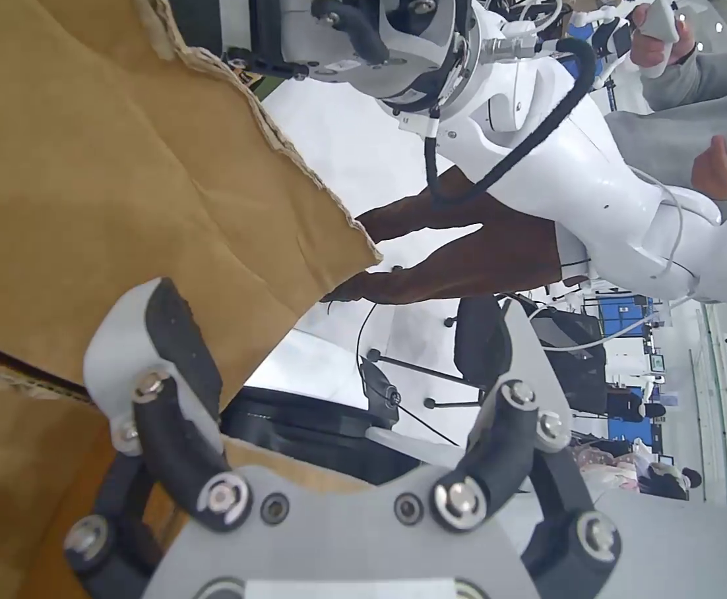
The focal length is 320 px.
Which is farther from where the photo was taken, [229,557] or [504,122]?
[504,122]

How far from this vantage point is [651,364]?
4011mm

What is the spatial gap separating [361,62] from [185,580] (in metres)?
0.184

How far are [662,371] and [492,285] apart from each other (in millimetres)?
4729

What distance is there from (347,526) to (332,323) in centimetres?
128.2

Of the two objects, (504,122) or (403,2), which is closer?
(403,2)

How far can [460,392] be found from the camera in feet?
6.774

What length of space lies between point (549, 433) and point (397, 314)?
157.4 cm

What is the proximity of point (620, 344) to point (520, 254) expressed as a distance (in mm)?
4685

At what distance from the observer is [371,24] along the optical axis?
0.110m

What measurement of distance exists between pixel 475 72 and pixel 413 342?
1588 millimetres

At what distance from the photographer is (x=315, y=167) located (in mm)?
1289

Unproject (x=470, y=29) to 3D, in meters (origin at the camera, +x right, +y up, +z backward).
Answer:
(0.060, 0.149, -0.165)

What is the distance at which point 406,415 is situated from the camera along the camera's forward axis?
167.7 cm

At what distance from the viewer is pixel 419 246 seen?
1.820 m

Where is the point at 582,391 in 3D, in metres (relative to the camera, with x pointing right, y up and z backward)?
(1.065, -0.446, -1.567)

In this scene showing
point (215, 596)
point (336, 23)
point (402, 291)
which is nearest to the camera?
point (215, 596)

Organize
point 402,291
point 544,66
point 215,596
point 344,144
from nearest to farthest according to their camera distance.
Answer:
point 215,596
point 544,66
point 402,291
point 344,144

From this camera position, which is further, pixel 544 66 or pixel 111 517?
pixel 544 66

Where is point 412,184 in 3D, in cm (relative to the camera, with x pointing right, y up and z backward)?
(27.7, 64.9, -176.9)

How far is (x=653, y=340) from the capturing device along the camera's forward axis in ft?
13.301

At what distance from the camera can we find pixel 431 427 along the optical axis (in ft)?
5.972

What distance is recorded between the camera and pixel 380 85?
0.159m
